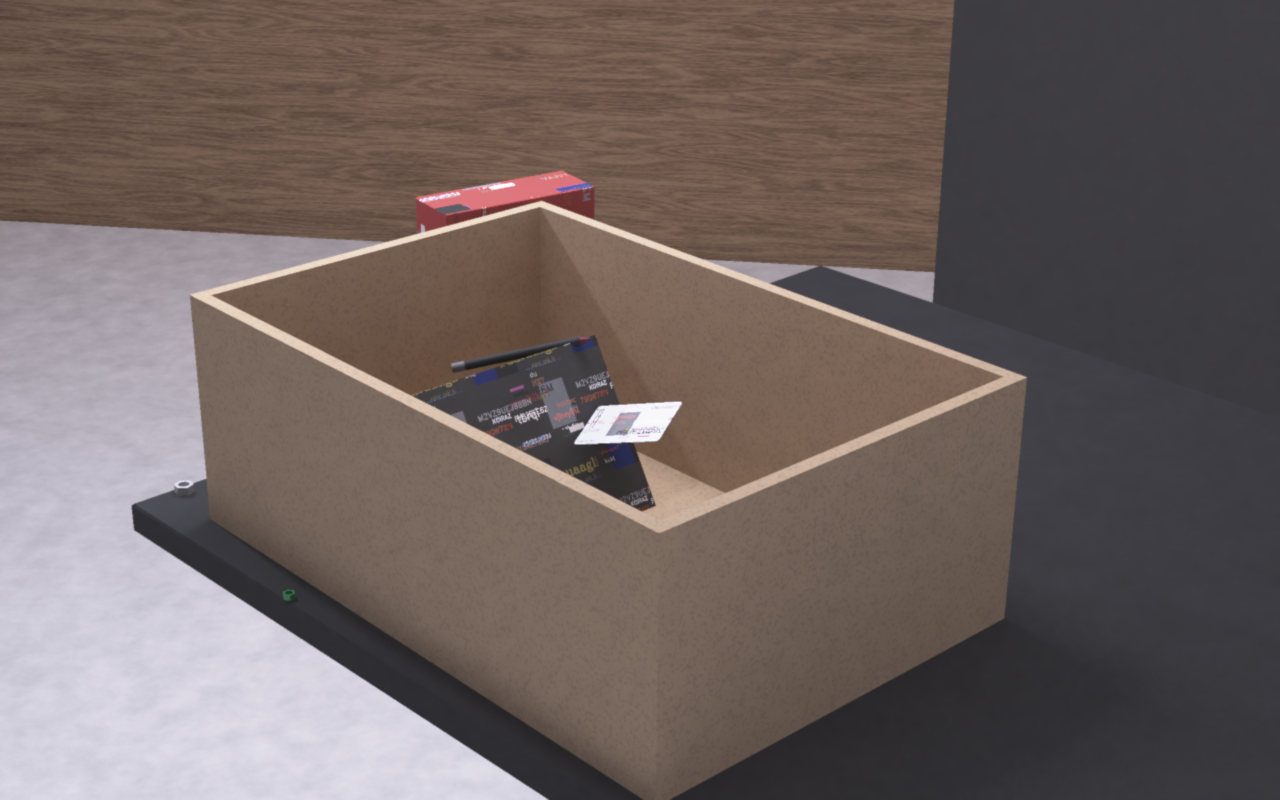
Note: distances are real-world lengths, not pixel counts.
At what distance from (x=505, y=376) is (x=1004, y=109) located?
6.575 feet

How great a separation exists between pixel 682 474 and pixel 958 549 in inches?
15.31

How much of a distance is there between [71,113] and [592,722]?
3.879 meters

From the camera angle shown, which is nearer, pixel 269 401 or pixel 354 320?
pixel 269 401

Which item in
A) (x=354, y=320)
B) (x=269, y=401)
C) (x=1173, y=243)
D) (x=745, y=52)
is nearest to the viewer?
(x=269, y=401)

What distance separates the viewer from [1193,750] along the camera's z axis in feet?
4.821

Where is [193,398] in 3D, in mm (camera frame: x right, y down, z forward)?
(-919, -3, 4038)

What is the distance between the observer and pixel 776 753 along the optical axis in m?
1.462

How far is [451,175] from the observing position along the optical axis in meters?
4.843

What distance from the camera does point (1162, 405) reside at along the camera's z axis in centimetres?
205.5

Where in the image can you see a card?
(628,423)

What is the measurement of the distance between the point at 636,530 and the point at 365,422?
31.8cm

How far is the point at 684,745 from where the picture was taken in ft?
4.593

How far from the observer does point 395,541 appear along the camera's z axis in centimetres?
156.7

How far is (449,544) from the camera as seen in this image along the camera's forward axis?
1508mm

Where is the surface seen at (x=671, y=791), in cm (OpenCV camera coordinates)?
(2.3, 28.0, 140.6)

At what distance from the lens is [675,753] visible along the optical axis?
54.95 inches

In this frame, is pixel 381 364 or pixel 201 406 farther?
pixel 381 364
